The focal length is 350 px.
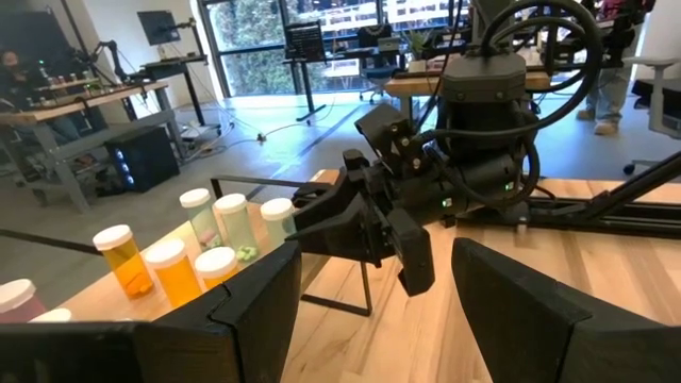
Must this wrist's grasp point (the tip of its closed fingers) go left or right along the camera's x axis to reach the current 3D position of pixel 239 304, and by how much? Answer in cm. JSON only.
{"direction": "left", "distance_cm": 3.0}

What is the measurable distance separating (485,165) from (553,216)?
347 millimetres

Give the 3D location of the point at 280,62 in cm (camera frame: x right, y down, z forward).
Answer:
(-87.3, -181.5, 470.6)

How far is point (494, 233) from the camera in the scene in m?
0.560

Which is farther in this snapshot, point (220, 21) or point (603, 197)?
point (220, 21)

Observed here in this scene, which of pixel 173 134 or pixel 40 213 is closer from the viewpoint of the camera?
pixel 40 213

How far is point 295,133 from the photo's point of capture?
12.705 feet

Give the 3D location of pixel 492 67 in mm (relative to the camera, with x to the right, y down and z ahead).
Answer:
(111, -96, 258)

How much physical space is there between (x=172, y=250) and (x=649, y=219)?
645 millimetres

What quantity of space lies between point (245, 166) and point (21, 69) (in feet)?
6.320

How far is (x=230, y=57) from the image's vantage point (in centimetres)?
492.7

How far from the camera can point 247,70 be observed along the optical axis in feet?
16.165

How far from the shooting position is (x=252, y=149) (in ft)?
11.739

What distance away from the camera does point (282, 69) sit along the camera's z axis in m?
4.716

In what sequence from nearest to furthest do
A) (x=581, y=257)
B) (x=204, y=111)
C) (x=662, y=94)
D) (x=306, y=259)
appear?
(x=306, y=259), (x=581, y=257), (x=662, y=94), (x=204, y=111)

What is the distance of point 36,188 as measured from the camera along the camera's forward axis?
3.141 meters

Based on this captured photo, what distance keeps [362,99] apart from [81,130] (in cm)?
303.9

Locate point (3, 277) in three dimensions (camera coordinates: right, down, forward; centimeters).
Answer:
(-205.5, 49.7, 206.3)

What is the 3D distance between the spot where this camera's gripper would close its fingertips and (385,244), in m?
0.161

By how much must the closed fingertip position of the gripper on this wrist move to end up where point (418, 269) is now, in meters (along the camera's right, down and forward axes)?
(0.039, 0.030, 0.118)

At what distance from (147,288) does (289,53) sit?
4132mm

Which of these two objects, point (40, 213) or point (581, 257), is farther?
point (40, 213)

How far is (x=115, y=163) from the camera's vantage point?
2.948 metres

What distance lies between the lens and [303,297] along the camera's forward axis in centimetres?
48.4

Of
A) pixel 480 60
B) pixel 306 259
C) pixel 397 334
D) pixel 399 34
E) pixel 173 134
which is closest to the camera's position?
pixel 480 60

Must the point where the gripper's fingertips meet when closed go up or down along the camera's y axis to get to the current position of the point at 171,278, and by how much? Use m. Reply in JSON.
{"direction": "down", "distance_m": 0.042}

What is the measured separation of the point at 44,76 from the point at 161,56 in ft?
3.862
